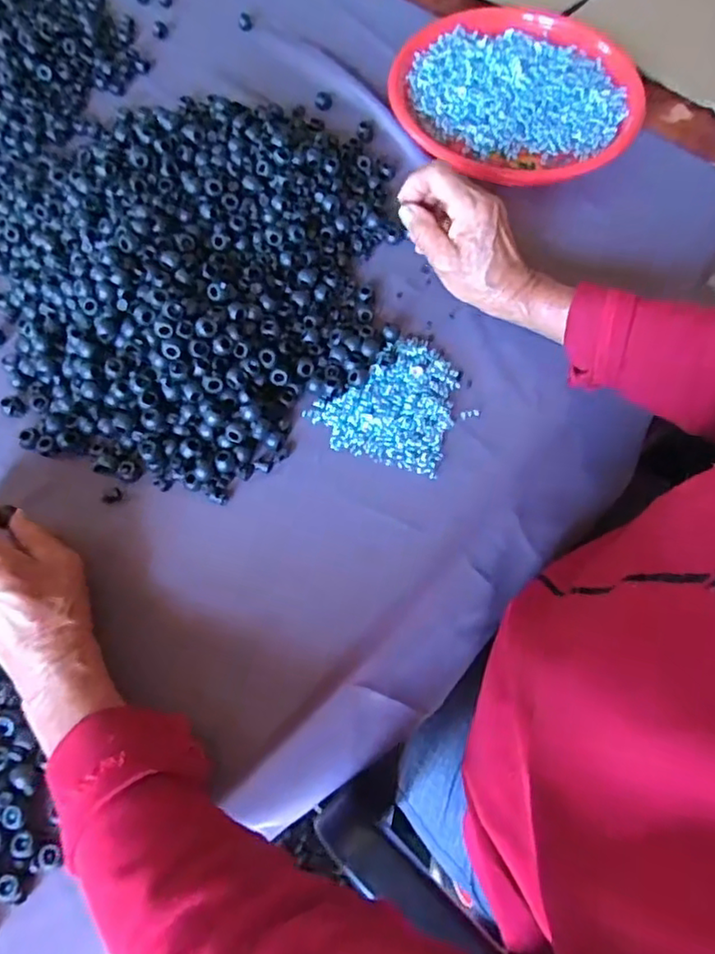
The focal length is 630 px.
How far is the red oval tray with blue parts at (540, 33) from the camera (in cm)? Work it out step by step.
Edges: (387, 96), (646, 96)
Real span ≈ 25.9 cm
Span in the image = 646 - 387 = 259 px
Distance = focal length × real span / span in the image = 630 × 25.9 / 259 = 63.0 cm
